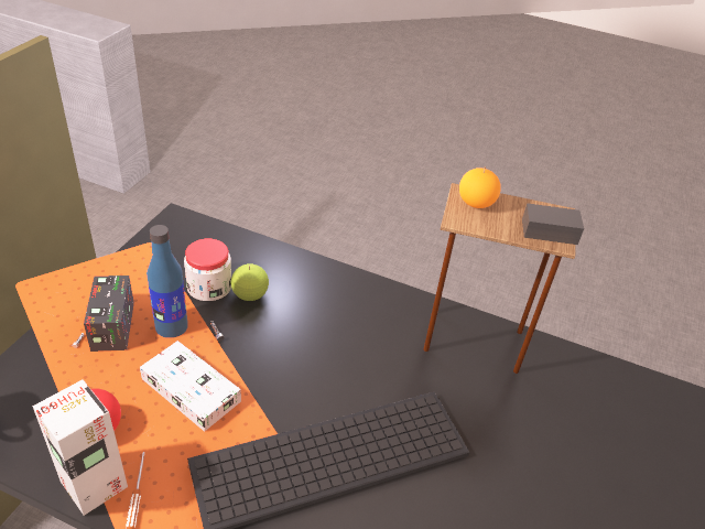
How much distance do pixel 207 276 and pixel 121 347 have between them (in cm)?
20.1

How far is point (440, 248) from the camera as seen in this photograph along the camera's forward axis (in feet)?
9.376

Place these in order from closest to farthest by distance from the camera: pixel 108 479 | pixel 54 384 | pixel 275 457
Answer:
pixel 108 479 → pixel 275 457 → pixel 54 384

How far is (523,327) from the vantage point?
133.9 centimetres

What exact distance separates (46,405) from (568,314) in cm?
211.1

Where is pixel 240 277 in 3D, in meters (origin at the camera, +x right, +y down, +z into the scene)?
(-0.215, 0.024, 1.315)

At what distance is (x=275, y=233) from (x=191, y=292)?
151.7cm

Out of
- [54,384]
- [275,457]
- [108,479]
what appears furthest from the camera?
[54,384]

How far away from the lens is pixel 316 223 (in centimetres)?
291.8

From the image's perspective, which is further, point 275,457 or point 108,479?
point 275,457

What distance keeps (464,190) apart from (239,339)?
1.643 ft

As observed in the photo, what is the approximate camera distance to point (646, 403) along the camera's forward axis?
1.242 m

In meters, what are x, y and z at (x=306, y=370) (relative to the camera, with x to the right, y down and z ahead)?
(-0.083, 0.192, 1.235)

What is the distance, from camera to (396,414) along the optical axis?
3.806 ft

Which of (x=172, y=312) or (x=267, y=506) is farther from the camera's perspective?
(x=172, y=312)

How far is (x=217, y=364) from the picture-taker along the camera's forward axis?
1.228m

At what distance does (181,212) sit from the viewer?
5.085 feet

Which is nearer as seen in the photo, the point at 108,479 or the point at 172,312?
the point at 108,479

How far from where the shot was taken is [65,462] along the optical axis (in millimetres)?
905

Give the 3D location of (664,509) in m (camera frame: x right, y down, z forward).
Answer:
(0.495, 0.389, 1.084)

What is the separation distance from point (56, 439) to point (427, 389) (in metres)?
0.622

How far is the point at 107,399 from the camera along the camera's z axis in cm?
106.9

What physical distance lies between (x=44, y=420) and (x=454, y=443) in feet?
2.037
